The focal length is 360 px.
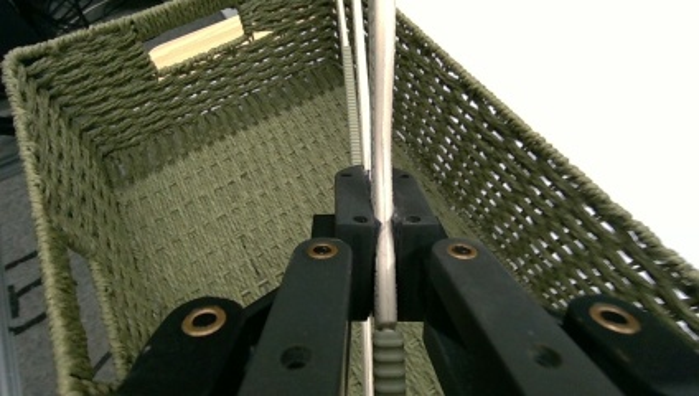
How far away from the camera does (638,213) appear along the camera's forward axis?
311mm

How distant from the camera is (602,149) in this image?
34.5cm

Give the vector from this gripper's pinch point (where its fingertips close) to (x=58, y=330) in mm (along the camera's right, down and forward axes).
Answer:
(-129, 61, 44)

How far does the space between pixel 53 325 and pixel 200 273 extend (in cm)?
12.9

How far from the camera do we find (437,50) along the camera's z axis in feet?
0.78

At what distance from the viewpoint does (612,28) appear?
0.43m

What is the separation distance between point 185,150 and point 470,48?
331 mm

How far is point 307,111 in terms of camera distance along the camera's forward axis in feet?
1.18

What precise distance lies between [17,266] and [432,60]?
46.87 inches

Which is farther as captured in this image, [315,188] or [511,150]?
[315,188]

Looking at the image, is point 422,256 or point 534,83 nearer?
point 422,256

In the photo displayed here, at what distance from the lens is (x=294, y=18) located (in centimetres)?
32.7

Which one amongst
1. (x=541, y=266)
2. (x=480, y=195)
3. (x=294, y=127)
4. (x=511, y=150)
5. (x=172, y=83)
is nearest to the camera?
(x=511, y=150)

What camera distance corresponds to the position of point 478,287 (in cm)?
6.5

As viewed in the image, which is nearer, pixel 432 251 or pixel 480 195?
pixel 432 251

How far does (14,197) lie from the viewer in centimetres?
103.9

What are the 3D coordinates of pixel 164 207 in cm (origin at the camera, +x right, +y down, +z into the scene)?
(-16.1, 0.8, 30.9)

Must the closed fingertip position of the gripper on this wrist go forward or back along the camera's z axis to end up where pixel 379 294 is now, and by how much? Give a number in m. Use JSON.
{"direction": "back", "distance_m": 0.023}

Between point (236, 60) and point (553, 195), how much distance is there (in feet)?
0.92

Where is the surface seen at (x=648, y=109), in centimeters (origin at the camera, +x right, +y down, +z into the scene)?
(31.2, -9.3, 37.0)

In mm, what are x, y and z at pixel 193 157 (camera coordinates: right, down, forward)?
(-145, -38, 332)

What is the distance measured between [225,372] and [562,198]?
0.684ft

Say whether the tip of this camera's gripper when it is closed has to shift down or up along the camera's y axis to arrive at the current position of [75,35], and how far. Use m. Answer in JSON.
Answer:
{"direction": "up", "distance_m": 0.108}

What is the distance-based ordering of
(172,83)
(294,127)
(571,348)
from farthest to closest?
(294,127) > (172,83) > (571,348)

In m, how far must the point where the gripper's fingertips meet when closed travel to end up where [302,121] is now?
0.26

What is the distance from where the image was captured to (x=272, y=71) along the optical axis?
0.36m

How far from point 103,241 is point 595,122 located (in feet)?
1.46
